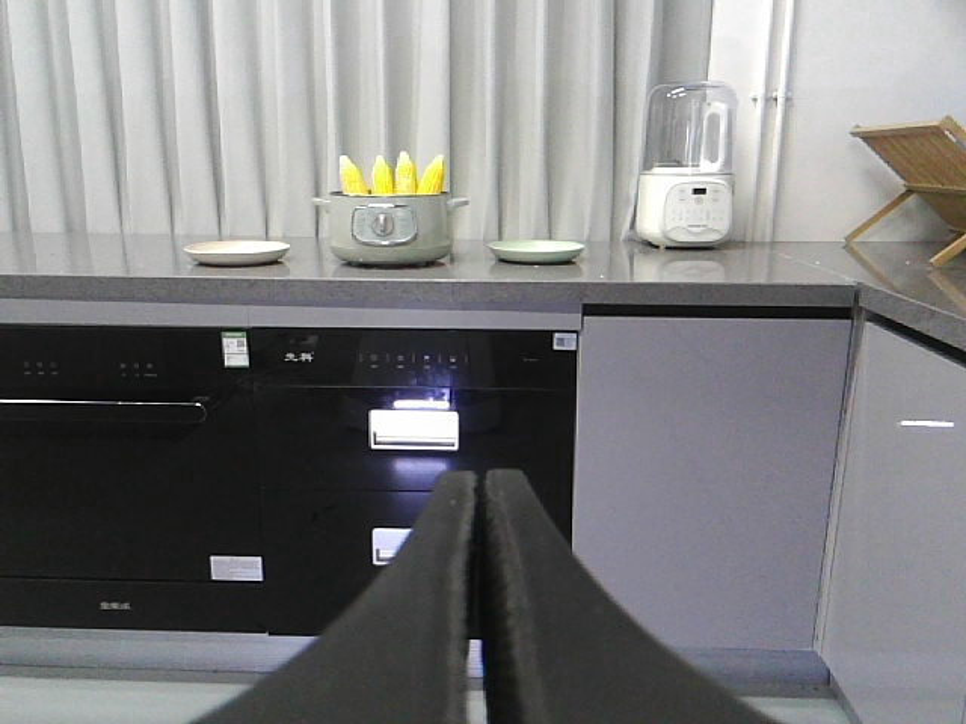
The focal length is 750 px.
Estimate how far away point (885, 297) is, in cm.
118.4
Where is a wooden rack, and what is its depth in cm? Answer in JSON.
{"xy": [912, 168], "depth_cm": 166.4}
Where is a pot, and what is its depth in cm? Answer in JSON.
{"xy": [390, 228], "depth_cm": 136.3}
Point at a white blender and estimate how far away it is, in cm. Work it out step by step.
Location: (689, 168)
Endpoints: (682, 246), (684, 84)
Span in pixels = √((684 − 682)² + (246 − 84)²) = 162 px
Physical span ≈ 36.1 cm
Distance from the camera = focal length × physical span / span in pixels = 750 × 36.1 / 162 = 167.1 cm
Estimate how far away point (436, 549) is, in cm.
9.0
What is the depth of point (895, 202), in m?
1.807
